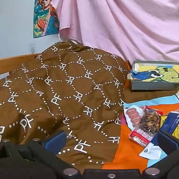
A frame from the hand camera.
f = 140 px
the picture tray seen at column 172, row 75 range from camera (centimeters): 54.6
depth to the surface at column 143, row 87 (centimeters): 47.5
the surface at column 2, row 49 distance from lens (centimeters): 98.6
